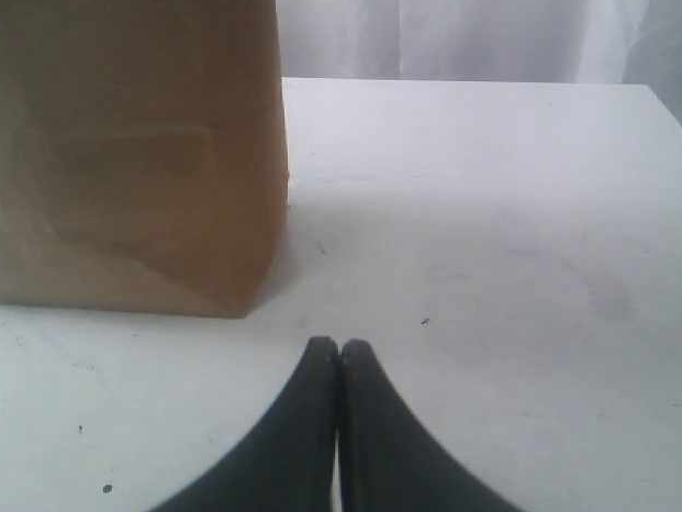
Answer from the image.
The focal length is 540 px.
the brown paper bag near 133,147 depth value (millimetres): 278
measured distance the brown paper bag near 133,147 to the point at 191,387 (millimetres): 141
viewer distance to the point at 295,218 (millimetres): 455
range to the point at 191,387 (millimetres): 323
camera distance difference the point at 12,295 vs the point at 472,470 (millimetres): 95
